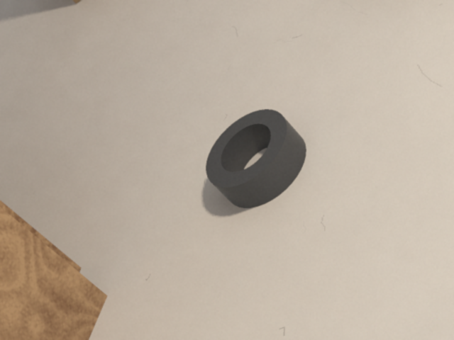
What distance is point (2, 52) from the camera at?
35.6 inches
Estimate the distance from the camera to point (82, 299).
23.7 inches
What is the direct line distance between point (401, 125) and point (50, 333)?
8.3 inches
